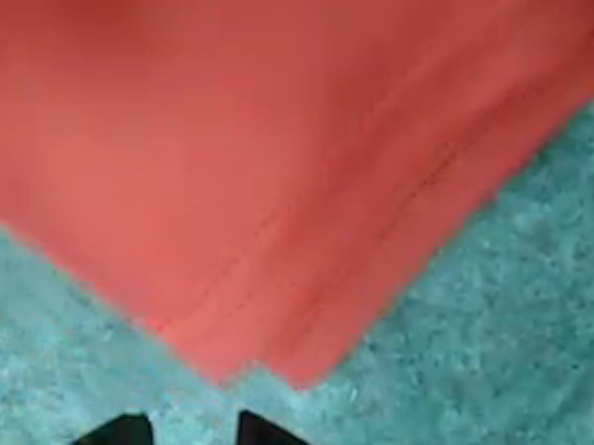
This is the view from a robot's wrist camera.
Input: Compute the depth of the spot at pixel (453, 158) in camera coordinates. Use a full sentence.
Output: The photo places the spot at pixel (453, 158) at a depth of 17.4 centimeters.
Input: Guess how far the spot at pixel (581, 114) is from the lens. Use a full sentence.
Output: From where the picture was taken, the spot at pixel (581, 114) is about 18.9 centimeters away.
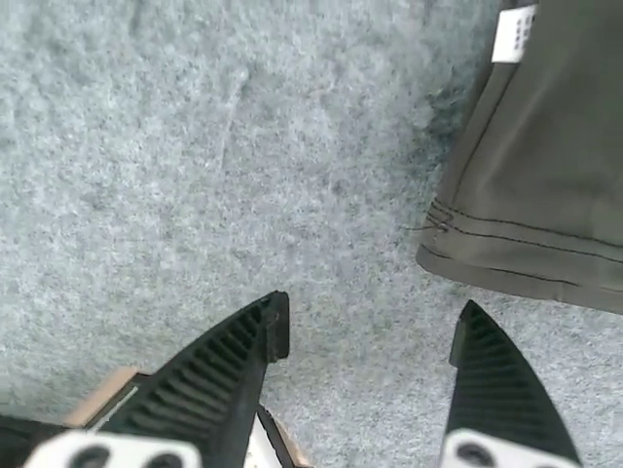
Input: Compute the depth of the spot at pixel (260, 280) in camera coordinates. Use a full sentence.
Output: The photo places the spot at pixel (260, 280) at a depth of 20.4 centimeters.
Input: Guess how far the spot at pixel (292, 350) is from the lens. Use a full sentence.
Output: From where the picture was taken, the spot at pixel (292, 350) is about 22.1 centimeters away.
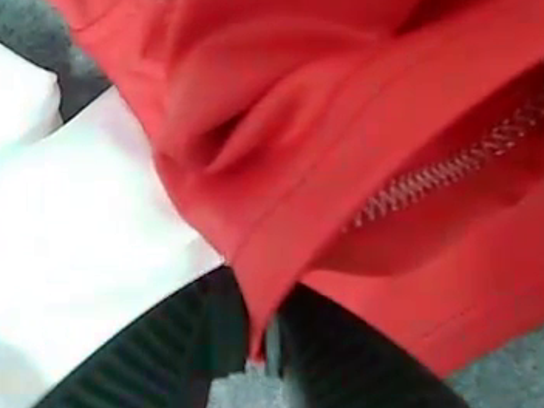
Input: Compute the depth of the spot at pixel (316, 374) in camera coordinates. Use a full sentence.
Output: The photo places the spot at pixel (316, 374) at a depth of 10.5 centimeters.
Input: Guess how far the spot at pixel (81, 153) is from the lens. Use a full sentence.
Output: From where the picture was taken, the spot at pixel (81, 153) is about 18.2 centimeters away.
